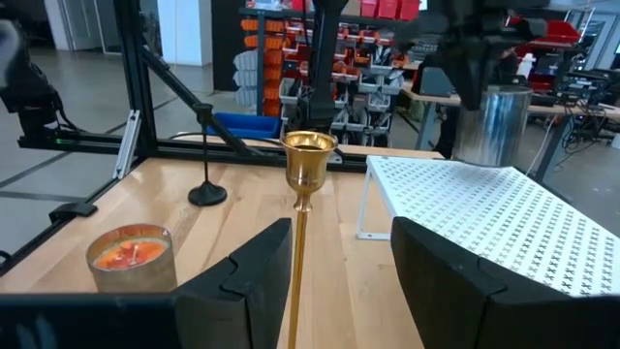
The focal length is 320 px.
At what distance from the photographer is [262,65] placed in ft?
8.374

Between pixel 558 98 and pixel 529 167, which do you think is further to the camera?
pixel 529 167

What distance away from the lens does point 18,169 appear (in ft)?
7.492

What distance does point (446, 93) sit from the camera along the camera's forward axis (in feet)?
7.057

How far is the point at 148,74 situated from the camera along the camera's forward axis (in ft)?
2.119

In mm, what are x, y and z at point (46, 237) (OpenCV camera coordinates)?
(-375, 86, 438)

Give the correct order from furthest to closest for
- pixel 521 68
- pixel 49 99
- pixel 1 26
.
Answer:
pixel 521 68
pixel 49 99
pixel 1 26

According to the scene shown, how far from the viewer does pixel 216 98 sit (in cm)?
395.5

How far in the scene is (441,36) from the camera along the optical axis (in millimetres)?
318

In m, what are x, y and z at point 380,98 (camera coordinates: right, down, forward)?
(0.484, -0.549, 2.206)

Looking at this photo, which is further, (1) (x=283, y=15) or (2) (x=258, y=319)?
(1) (x=283, y=15)

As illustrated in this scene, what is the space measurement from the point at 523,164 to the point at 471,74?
3159mm

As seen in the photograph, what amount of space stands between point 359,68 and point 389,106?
0.343 m

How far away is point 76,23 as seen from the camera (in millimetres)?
4960

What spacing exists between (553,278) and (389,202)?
0.151 m

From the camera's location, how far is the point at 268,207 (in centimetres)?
55.8

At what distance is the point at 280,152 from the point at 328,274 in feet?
1.305
